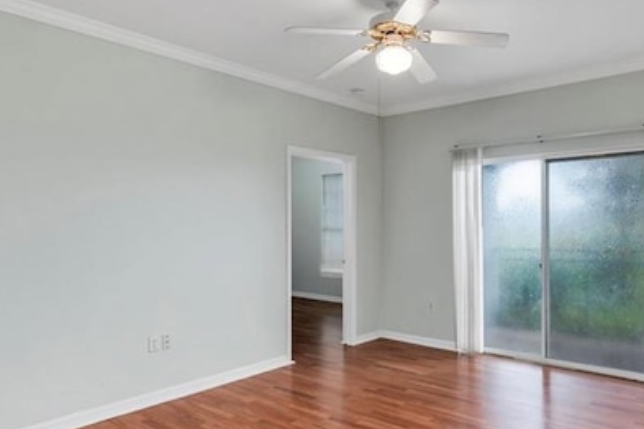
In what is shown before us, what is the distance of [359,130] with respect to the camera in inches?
227

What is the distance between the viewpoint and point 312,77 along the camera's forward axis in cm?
481

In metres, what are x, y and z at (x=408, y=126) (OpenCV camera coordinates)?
(1.04, -1.03, 5.76)

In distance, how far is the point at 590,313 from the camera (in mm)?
4311

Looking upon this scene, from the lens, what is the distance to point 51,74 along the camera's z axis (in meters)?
3.49

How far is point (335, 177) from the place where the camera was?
343 inches

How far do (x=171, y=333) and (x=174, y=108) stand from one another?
1.79 meters

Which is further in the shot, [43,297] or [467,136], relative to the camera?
[467,136]

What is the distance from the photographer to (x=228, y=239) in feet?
14.6

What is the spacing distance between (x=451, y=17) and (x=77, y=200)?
9.26ft

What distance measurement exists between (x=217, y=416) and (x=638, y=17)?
4.04m

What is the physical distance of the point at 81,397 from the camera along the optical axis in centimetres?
357

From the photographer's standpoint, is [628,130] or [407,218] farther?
[407,218]

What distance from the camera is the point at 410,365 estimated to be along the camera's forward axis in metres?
4.72

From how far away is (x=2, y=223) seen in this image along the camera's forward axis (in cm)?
325

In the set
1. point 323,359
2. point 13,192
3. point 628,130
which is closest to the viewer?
point 13,192

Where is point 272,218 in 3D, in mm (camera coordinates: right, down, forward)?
(-449, 42, 4795)

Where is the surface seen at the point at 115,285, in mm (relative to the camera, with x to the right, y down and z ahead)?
(-1473, 519, 3748)

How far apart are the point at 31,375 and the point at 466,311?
3.79 meters

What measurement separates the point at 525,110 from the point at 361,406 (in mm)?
3216

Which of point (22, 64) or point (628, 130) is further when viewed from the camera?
point (628, 130)

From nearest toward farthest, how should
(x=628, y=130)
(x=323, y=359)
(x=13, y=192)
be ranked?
(x=13, y=192), (x=628, y=130), (x=323, y=359)

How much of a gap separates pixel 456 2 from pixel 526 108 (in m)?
2.10
